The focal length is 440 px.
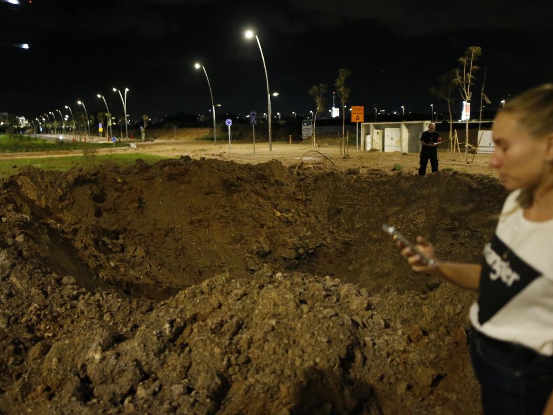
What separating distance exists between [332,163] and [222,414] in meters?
15.3

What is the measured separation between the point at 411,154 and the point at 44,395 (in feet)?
73.4

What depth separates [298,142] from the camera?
4419 cm

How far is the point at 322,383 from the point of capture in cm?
338

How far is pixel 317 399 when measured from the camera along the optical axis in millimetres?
3282

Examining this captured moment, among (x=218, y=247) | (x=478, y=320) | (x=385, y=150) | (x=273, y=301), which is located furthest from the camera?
(x=385, y=150)

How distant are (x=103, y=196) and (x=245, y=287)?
25.5 ft

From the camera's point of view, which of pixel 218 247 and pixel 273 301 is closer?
pixel 273 301

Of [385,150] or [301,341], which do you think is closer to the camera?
[301,341]

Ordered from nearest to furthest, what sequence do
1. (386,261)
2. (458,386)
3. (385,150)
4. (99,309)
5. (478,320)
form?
(478,320), (458,386), (99,309), (386,261), (385,150)

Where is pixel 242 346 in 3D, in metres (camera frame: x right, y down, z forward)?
(-0.29, 1.18, 3.79)

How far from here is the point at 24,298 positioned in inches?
197

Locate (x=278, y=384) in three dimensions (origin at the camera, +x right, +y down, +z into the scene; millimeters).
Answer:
(14, 1349, 3399)

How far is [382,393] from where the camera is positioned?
11.5ft

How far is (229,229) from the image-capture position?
9869 mm

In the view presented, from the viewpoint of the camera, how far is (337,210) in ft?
34.6

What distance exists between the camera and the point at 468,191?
29.6 ft

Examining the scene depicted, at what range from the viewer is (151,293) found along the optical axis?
23.1 feet

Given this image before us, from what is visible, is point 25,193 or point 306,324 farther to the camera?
point 25,193

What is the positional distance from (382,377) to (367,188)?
7.87 metres

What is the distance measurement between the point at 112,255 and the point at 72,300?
3.18m

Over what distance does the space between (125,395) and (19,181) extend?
9.25m

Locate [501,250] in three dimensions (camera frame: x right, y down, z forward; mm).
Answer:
(777, 148, 1549)
